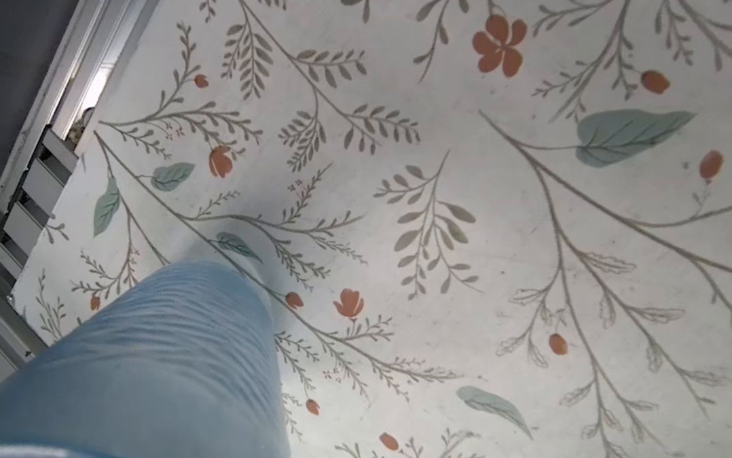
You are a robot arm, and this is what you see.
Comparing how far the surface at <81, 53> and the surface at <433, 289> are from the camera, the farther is the surface at <81, 53>.
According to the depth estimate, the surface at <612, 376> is 7.1 in from the camera.
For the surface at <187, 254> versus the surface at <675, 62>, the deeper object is the surface at <187, 254>.
